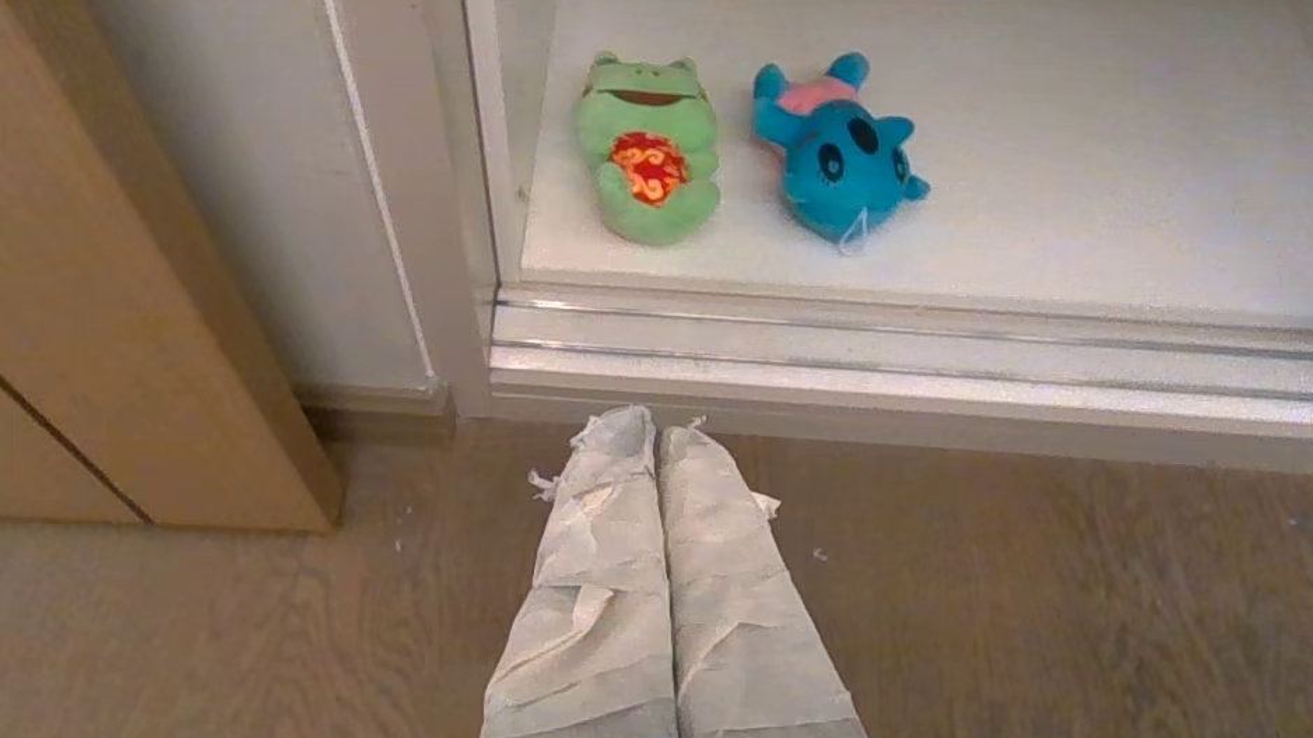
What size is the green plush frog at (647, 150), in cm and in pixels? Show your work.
True size ≈ 16.0 cm
Opposite edges: (641, 63), (654, 243)
Apparent size = √((654 - 641)² + (243 - 63)²) = 180 px
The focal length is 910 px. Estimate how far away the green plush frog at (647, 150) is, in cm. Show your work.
Distance from the camera = focal length × true size / apparent size = 910 × 16.0 / 180 = 80.9 cm
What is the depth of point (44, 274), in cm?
44.8
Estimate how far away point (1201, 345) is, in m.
0.761
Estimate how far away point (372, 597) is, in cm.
74.3
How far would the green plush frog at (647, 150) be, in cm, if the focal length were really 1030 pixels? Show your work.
Distance from the camera = focal length × true size / apparent size = 1030 × 16.0 / 180 = 91.6 cm
